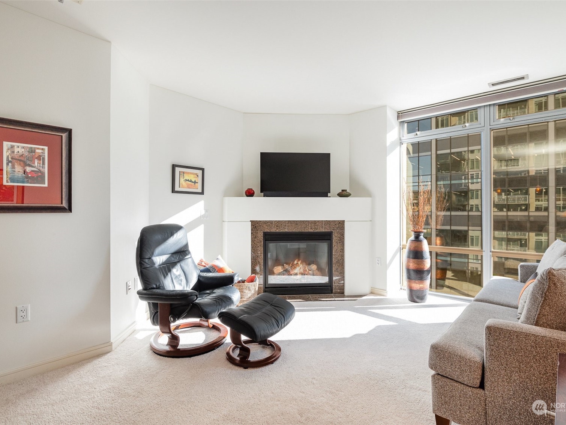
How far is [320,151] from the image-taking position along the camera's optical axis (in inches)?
179

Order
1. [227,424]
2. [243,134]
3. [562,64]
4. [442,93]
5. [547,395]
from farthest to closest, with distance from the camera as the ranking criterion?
[243,134]
[442,93]
[562,64]
[227,424]
[547,395]

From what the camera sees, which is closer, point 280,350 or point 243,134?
point 280,350

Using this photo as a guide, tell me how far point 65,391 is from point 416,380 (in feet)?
7.76

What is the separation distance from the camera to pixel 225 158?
4261 millimetres

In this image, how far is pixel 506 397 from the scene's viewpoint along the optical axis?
1.35 metres

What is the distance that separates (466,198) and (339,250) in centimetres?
181

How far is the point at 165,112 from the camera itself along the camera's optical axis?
3.59 metres

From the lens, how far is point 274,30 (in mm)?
2408

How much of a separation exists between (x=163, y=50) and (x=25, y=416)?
2816 millimetres

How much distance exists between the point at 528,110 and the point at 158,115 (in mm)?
4304

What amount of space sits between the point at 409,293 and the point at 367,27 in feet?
10.3

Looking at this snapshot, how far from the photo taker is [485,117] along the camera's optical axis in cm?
378

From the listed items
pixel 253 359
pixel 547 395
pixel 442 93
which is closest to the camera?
pixel 547 395

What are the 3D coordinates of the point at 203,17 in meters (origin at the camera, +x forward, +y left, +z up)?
(2.26, 0.59, 1.44)

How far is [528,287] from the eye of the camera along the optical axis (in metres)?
1.97

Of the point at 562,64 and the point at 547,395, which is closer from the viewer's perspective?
the point at 547,395

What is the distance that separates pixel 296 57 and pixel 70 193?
224 centimetres

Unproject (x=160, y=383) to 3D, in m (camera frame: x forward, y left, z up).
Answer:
(2.09, 0.84, -1.17)

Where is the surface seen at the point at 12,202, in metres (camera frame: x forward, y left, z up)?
(2.15, 1.88, 0.07)

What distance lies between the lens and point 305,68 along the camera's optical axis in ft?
9.98

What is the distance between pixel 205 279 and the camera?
306 cm

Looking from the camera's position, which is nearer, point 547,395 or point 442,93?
point 547,395
